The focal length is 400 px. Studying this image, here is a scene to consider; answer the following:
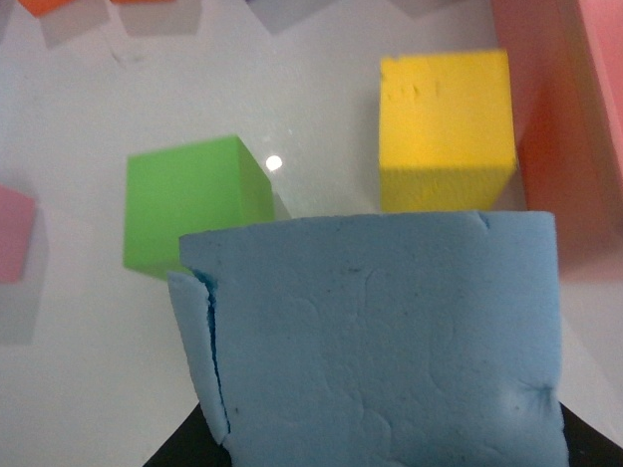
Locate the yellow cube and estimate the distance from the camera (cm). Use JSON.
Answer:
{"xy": [447, 114], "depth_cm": 18.3}

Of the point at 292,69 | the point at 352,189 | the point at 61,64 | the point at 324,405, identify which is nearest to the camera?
the point at 324,405

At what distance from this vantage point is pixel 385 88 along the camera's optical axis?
19.3cm

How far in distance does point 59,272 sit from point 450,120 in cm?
26.8

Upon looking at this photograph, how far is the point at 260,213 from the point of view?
22.0 cm

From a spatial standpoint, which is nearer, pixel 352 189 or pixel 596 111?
pixel 596 111

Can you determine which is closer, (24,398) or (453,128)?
(453,128)

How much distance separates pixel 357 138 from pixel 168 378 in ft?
0.628

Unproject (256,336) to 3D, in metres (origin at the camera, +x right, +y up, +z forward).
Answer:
(-0.009, -0.016, 0.063)

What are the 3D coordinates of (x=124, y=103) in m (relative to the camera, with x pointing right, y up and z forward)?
(-0.144, 0.101, 0.305)

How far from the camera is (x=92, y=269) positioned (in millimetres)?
269

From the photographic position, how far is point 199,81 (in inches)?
11.76

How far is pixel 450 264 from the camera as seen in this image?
0.060 m

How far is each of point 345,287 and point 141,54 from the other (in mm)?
330

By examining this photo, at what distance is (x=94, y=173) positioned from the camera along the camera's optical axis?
290mm

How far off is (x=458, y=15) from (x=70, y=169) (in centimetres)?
30.2

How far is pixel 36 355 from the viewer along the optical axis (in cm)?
26.0

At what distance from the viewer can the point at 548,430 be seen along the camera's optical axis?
0.059 m
